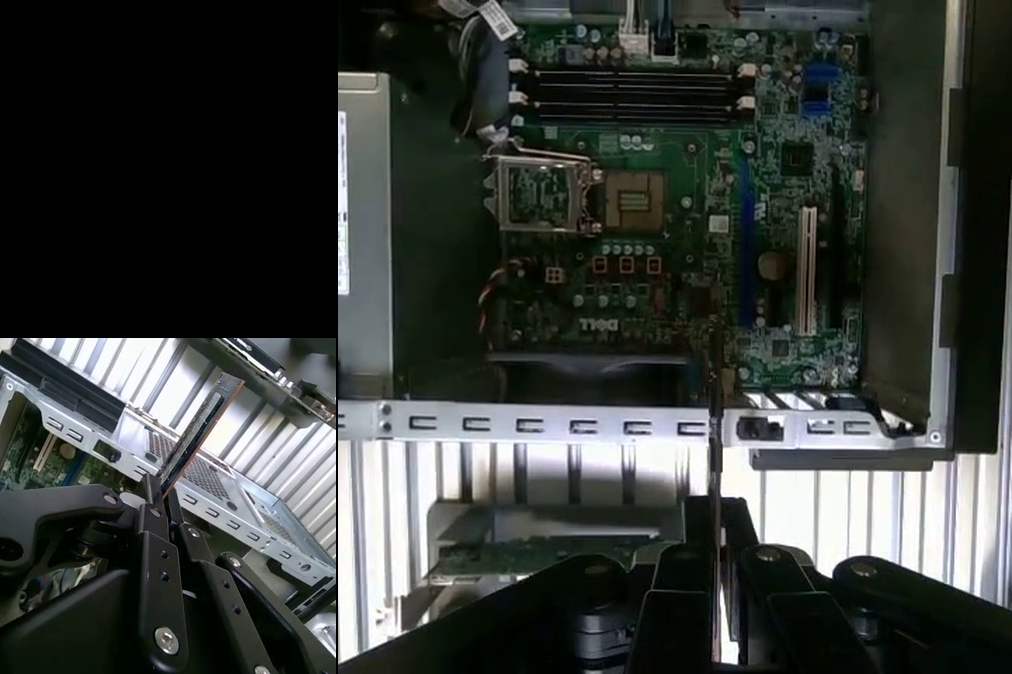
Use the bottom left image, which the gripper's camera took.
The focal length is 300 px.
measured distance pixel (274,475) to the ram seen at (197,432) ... 12.3 inches
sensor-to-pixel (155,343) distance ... 12.9 inches
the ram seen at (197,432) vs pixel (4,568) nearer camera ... Pixel (4,568)
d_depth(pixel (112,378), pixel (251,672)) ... 10.8 inches
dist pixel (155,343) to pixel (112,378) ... 2.4 inches
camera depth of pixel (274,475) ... 16.5 inches
